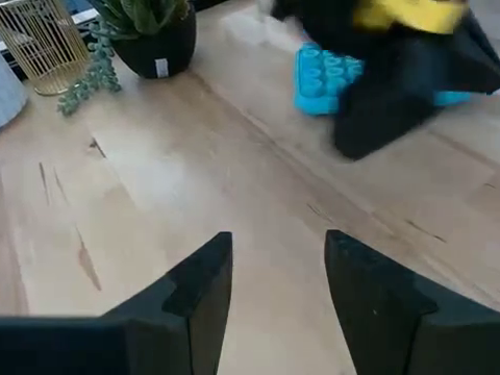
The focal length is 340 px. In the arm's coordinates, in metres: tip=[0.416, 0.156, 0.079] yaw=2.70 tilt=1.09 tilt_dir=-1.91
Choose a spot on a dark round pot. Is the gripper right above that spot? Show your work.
Dark round pot: at (156, 55)
Going straight down, the gripper lands at: (306, 336)
Offset right in the picture ≈ -0.128 m
Offset up in the picture ≈ 0.279 m
Picture right, in the arm's axes = (cos(yaw), sin(yaw)) = (cos(2.70), sin(2.70)) = (-0.904, 0.427)
Picture up, in the arm's axes = (-sin(yaw), cos(yaw)) = (-0.427, -0.904)
Move = offset right · picture right + offset up · picture up = -0.128 · (-0.904, 0.427) + 0.279 · (-0.427, -0.904) = (-0.003, -0.307) m
New position = tip + move = (0.416, 0.156) + (-0.003, -0.307) = (0.413, -0.151) m
Distance to move = √((-0.003)² + (-0.307)²) = 0.307 m
Lined up (within 0.02 m)? 0.307 ≥ 0.02, so no
